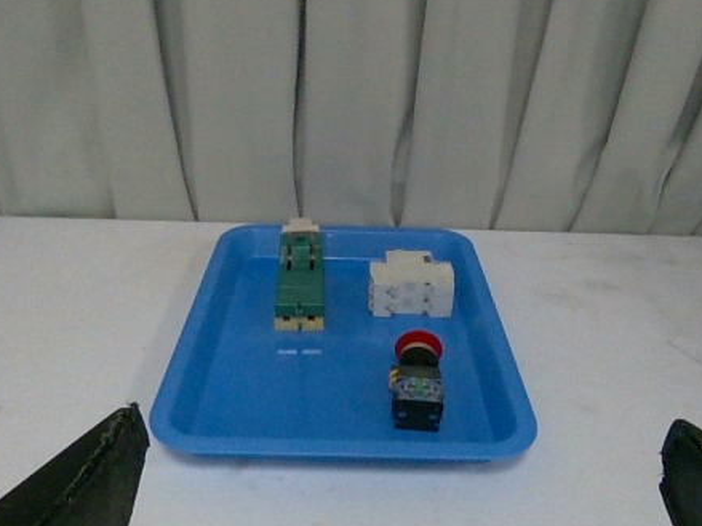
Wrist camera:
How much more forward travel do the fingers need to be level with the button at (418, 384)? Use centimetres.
Approximately 28.9 cm.
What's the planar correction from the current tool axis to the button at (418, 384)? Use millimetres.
51 mm to the right, 231 mm down.
